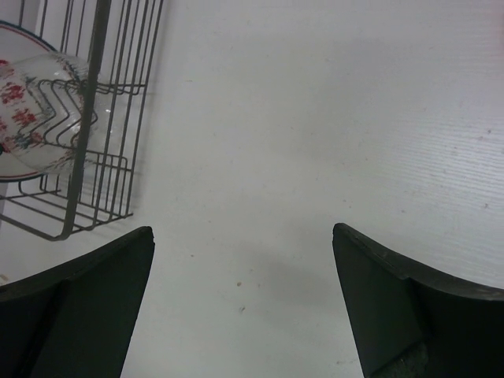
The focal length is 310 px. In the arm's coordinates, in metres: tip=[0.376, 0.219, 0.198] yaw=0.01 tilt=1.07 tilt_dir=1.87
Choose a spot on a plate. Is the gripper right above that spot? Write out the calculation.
Plate: at (20, 45)
Where the gripper would land: (330, 230)
Gap right in the image ≈ -0.359 m
Gap up in the image ≈ 0.240 m
Image right, in the arm's axes = (cos(yaw), sin(yaw)) = (cos(0.01), sin(0.01)) = (1.000, 0.010)
Image up, in the arm's axes = (-sin(yaw), cos(yaw)) = (-0.010, 1.000)
Move = gap right × image right + gap up × image up = -0.359 × (1.000, 0.010) + 0.240 × (-0.010, 1.000) = (-0.361, 0.236) m
New position = tip + move = (0.376, 0.219) + (-0.361, 0.236) = (0.015, 0.455) m
Length of the move = √((-0.361)² + 0.236²) = 0.431 m
Lined up (within 0.02 m)? 0.431 ≥ 0.02, so no
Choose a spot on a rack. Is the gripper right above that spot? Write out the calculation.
Rack: at (114, 35)
Where the gripper would land: (330, 230)
Gap right in the image ≈ -0.298 m
Gap up in the image ≈ 0.286 m
Image right, in the arm's axes = (cos(yaw), sin(yaw)) = (cos(0.01), sin(0.01)) = (1.000, 0.010)
Image up, in the arm's axes = (-sin(yaw), cos(yaw)) = (-0.010, 1.000)
Move = gap right × image right + gap up × image up = -0.298 × (1.000, 0.010) + 0.286 × (-0.010, 1.000) = (-0.301, 0.283) m
New position = tip + move = (0.376, 0.219) + (-0.301, 0.283) = (0.075, 0.502) m
Length of the move = √((-0.301)² + 0.283²) = 0.413 m
Lined up (within 0.02 m)? 0.413 ≥ 0.02, so no
